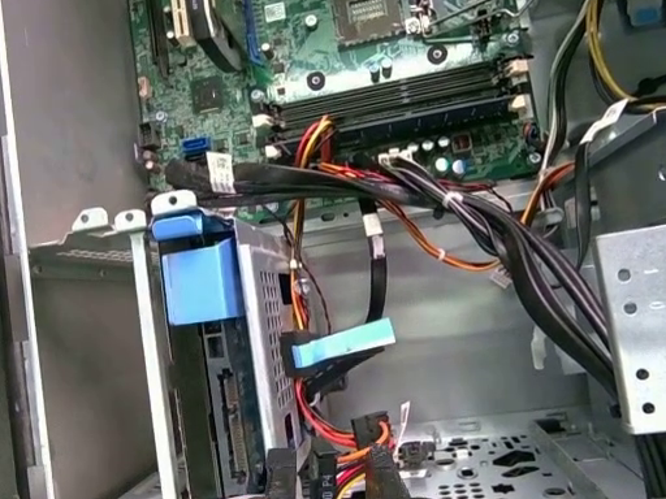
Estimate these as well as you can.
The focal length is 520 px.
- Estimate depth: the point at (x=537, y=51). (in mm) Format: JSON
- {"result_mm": 320}
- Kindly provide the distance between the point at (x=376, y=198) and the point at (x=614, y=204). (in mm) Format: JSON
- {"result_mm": 106}
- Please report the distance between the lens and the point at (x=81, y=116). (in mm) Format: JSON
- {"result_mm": 275}
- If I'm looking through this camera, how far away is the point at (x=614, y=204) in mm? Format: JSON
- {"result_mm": 227}
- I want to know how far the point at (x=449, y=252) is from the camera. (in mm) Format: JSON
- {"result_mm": 323}
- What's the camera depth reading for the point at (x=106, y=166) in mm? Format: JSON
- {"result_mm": 289}
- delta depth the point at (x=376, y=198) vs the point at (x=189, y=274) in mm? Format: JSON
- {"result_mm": 86}
